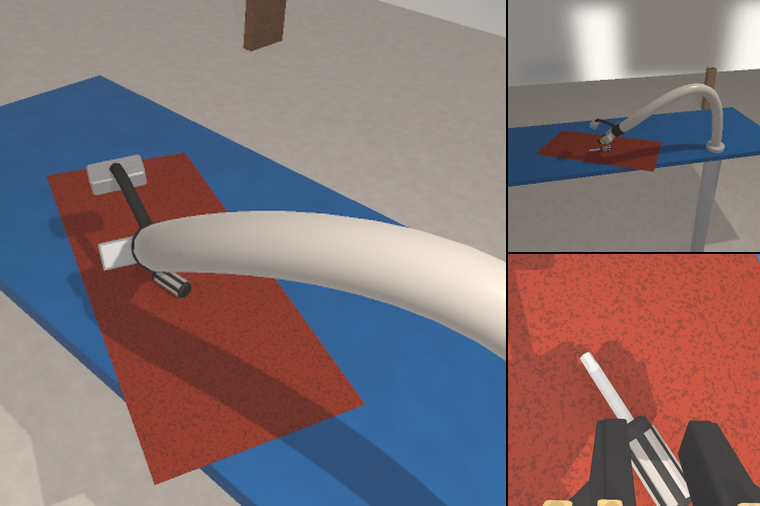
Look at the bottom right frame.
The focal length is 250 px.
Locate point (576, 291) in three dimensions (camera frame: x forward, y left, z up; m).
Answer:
(0.201, 0.048, 0.074)

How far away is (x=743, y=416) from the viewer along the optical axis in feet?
0.683

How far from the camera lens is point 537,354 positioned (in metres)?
0.177

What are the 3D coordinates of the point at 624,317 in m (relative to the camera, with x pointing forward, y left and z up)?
(0.205, 0.008, 0.052)

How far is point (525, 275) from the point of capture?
192 millimetres

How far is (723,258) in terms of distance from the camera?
0.826 feet

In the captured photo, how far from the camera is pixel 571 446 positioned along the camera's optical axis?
0.545ft

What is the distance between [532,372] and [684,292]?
0.149m

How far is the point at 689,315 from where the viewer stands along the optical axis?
223 mm

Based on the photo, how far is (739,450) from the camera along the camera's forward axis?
0.653 feet

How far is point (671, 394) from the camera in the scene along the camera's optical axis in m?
0.197

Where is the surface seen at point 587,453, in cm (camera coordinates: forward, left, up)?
(16.8, 3.2, -5.1)

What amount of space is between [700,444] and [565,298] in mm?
159

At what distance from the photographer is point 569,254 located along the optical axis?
209 mm
